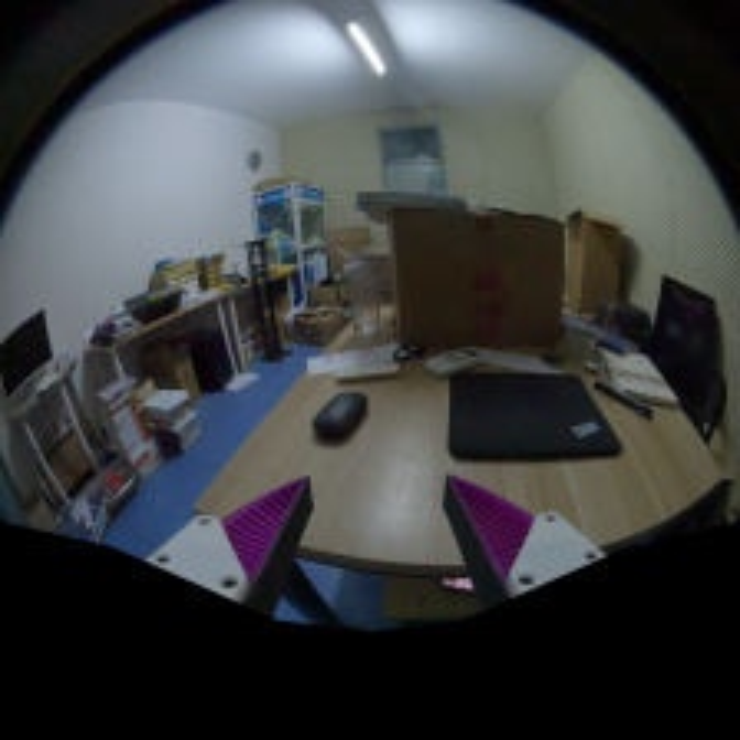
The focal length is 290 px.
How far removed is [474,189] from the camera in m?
3.083

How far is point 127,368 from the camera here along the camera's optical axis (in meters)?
1.553

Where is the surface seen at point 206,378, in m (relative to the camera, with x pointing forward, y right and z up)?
(2.094, -1.341, -0.073)

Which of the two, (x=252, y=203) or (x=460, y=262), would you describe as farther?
(x=252, y=203)

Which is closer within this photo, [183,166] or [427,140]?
[183,166]

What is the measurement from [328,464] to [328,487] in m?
0.039

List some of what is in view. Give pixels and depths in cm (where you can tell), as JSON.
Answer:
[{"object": "big cardboard box", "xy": [483, 279], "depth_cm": 56.3}, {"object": "light wooden table", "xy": [391, 490], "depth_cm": 28.8}, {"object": "dark monitor", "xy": [688, 341]}, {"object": "dark computer mouse", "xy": [341, 414], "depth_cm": 38.3}]

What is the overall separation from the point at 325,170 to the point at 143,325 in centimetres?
330.0

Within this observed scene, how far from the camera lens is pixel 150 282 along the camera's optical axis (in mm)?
1763

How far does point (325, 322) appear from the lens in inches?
110.58

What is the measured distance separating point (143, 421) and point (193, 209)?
81.27 inches

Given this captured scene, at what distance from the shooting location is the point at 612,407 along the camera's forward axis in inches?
13.99

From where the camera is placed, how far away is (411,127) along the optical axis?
2857 mm

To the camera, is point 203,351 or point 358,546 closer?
point 358,546

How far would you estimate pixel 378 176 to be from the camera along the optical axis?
328.7 centimetres

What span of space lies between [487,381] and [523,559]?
0.429 m

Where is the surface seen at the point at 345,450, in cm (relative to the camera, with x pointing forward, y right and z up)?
(35.4, -3.2, -10.3)

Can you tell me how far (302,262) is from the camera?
3.161 m
